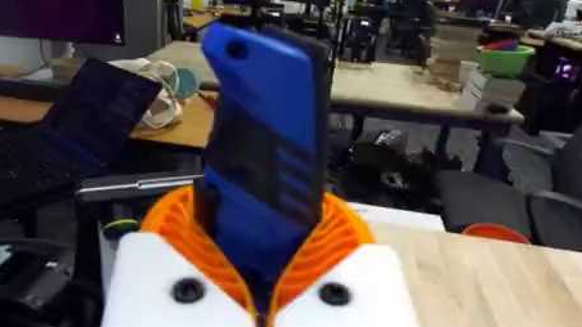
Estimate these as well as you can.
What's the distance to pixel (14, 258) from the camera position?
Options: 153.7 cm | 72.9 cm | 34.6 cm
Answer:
34.6 cm
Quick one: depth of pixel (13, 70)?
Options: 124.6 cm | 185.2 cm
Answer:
185.2 cm
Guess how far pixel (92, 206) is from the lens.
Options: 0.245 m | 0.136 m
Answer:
0.245 m
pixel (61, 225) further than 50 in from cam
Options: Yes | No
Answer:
Yes
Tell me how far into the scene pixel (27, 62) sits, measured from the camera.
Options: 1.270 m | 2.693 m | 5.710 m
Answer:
2.693 m
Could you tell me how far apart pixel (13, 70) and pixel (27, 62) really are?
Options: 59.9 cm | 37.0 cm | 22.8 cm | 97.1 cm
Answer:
97.1 cm
